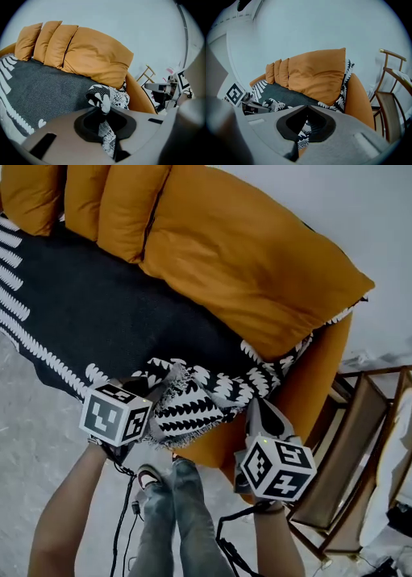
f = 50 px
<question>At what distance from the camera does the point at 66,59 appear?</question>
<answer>26.4 cm</answer>
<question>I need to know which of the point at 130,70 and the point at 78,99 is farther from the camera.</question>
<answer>the point at 130,70</answer>
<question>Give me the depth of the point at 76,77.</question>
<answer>28.9 cm</answer>
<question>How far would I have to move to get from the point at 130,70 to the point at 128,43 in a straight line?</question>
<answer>35.0 cm</answer>
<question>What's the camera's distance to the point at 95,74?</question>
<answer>31.7 cm</answer>
